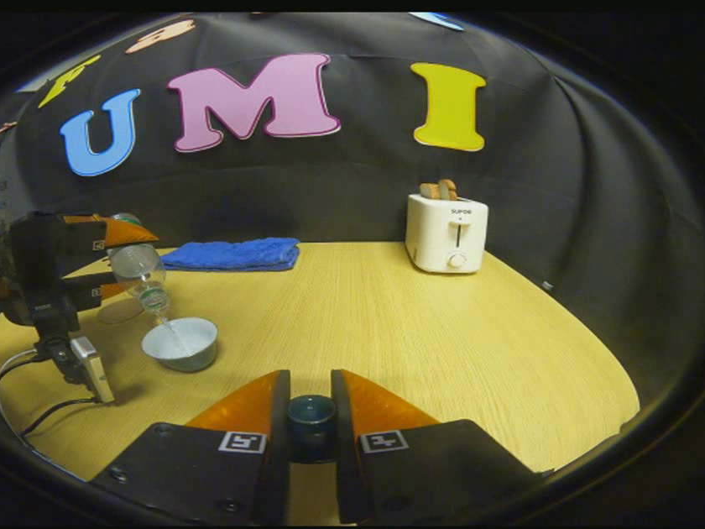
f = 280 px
For the dark teal lid knob @ [310, 414] and the point at [196, 442], which is farther from the camera? Answer in a sentence.
As for the dark teal lid knob @ [310, 414] and the point at [196, 442], the farther away is the dark teal lid knob @ [310, 414].
For the point at [208, 235] and the point at [373, 356], which is farther from the camera? Answer in a sentence.
As for the point at [208, 235] and the point at [373, 356], the farther away is the point at [208, 235].
For the point at [397, 138] and the point at [335, 337], which is farther from the camera? Answer in a sentence.
As for the point at [397, 138] and the point at [335, 337], the farther away is the point at [397, 138].
Under 14 centimeters from the camera, the point at [510, 343]?
No.
From this vantage point, how far off is the point at [424, 346]? Answer in a sentence.
The point at [424, 346] has a depth from the camera of 28.6 centimeters.
Report the point-to-point distance between the point at [196, 442] and the dark teal lid knob @ [310, 414]. Answer in a sentence.
Going straight from the point at [196, 442] to the dark teal lid knob @ [310, 414] covers 5.2 centimeters.
Work out how far the point at [510, 343] is from the point at [397, 138]. Answer in a sentence.
From the point at [510, 343] to the point at [397, 138] it is 49.0 centimeters.
